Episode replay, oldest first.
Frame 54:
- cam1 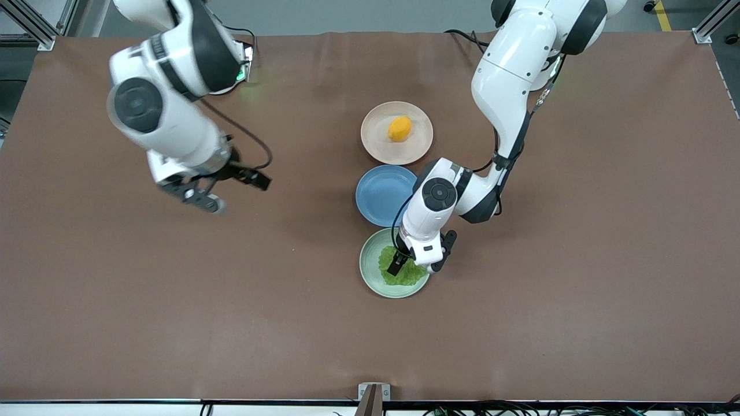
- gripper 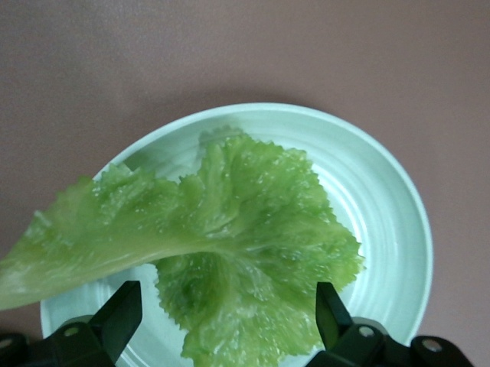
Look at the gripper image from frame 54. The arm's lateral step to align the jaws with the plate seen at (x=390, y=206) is 3.5 inches right.
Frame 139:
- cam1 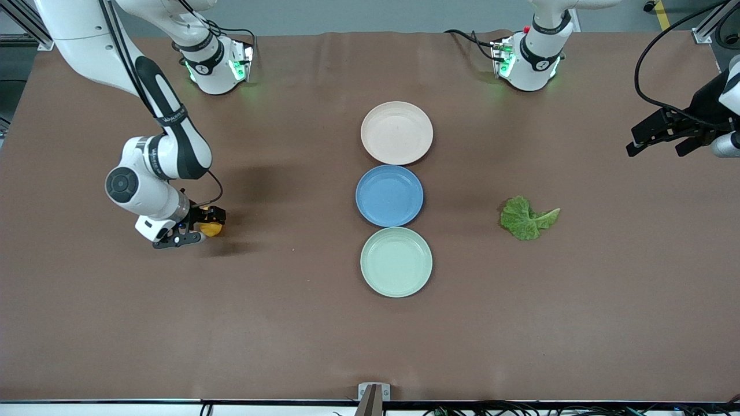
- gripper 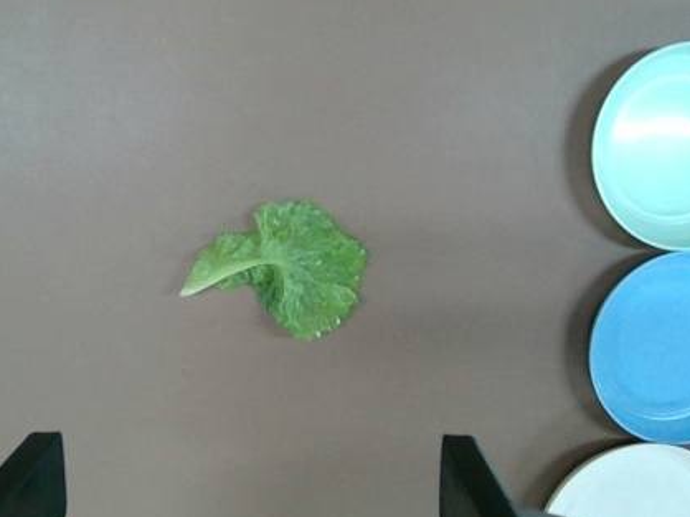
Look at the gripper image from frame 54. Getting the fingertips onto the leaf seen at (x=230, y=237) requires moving 0.1 inches right, 1.6 inches up and 0.9 inches back.
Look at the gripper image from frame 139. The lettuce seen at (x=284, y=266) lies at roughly 23.3 inches from the camera.
